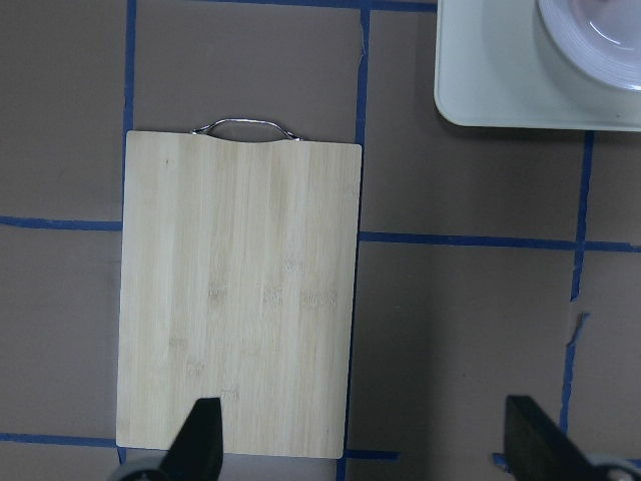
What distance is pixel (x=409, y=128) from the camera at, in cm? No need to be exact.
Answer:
Depth: 49 centimeters.
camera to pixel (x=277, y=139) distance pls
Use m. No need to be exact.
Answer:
Estimated at 0.49 meters.
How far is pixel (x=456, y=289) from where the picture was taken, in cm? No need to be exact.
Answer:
I'd say 50 centimeters.
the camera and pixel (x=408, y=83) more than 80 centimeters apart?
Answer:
No.
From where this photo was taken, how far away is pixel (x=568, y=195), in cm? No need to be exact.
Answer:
Pixel (x=568, y=195) sits about 49 centimeters away.
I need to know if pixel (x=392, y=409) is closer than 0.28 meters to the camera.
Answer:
No.
